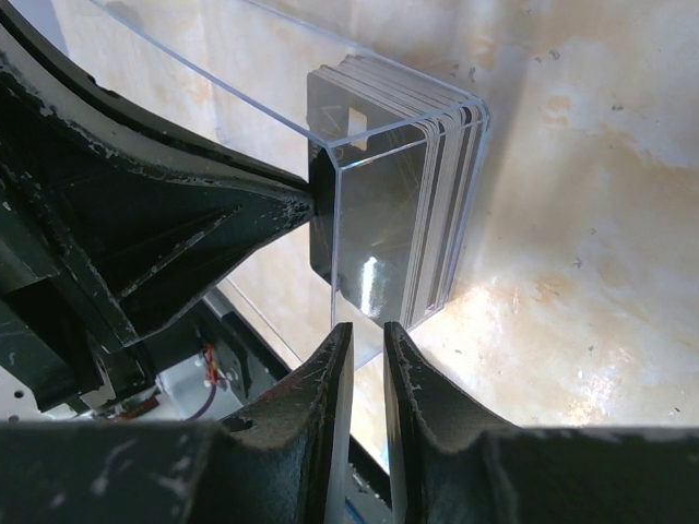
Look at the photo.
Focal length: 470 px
Which of these is closer to the viewer: the spot at <51, 123> or the spot at <372, 224>?
Answer: the spot at <51, 123>
quick check: the spot at <256, 42> or the spot at <505, 59> closer to cam?
Answer: the spot at <505, 59>
The spot at <143, 200> — depth? (in millimetres)
Answer: about 133 mm
Between the spot at <505, 59> and the spot at <51, 123>, how far is it? (in millimetres)
Answer: about 115 mm
